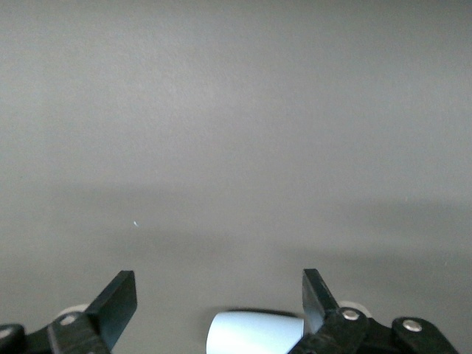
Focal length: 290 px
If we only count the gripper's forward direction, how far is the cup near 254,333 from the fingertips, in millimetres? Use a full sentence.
In the gripper's forward direction, the gap from the tips to the cup near 254,333 measures 149 millimetres.

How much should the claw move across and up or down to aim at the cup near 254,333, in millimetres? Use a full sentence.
Aiming the tool tip at the cup near 254,333 without moving forward requires 29 millimetres to the right and 126 millimetres down.

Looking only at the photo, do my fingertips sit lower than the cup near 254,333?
No.

